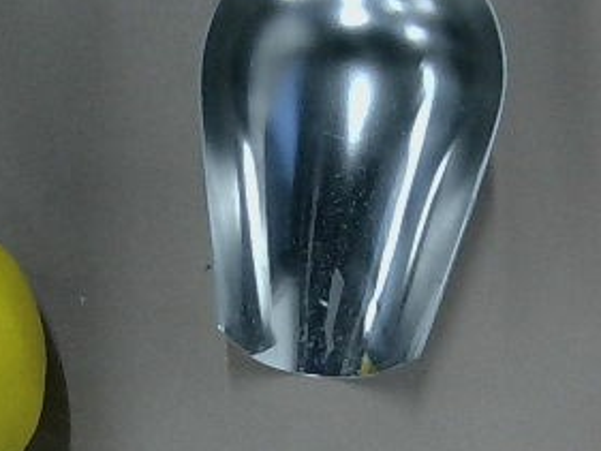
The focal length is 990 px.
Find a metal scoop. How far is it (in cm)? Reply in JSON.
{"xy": [353, 52], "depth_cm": 31.7}
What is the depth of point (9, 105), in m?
0.352
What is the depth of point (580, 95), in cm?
35.8
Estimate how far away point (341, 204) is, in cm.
33.1
